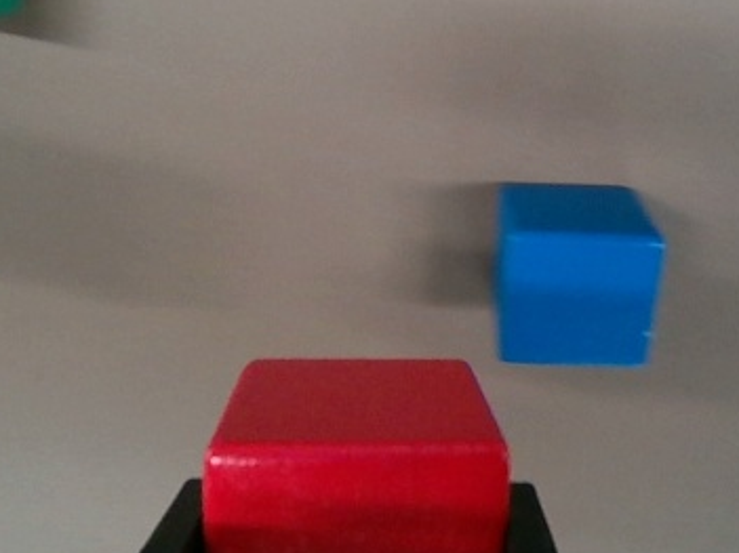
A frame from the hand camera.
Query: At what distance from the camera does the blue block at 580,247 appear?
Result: The depth is 0.255 metres.
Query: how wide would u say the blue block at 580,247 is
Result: It's about 0.051 metres across.
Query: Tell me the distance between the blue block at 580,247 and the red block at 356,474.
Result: About 0.143 metres.
